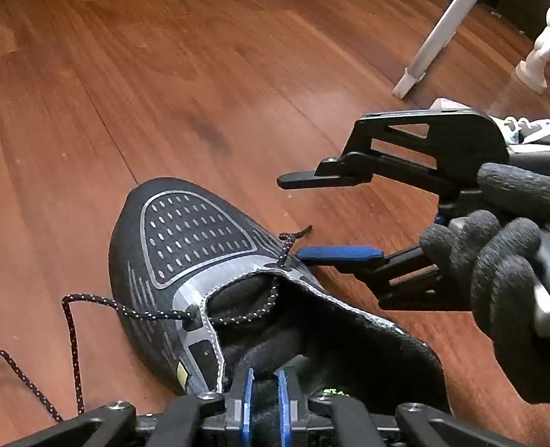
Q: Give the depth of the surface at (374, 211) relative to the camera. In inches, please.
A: 13.5 in
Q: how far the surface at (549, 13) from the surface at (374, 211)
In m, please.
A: 0.744 m
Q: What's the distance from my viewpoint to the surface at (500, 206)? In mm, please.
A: 172 mm
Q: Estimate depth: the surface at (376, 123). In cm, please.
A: 21.2 cm
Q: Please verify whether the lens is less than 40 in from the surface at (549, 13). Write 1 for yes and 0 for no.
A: 1
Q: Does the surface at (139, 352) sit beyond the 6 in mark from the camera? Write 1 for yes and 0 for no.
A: 1
